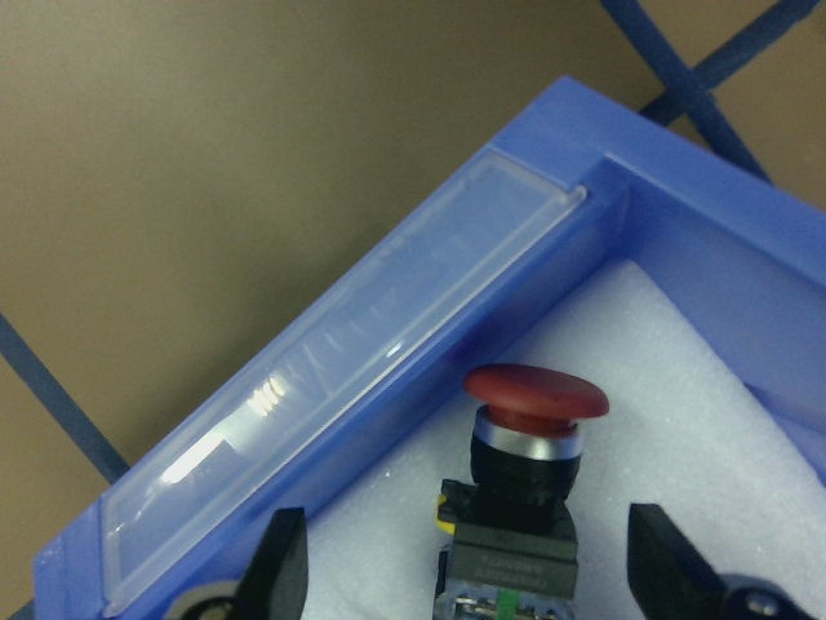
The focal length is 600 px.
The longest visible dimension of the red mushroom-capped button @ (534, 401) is 0.036 meters.
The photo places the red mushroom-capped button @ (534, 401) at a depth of 0.152 meters.
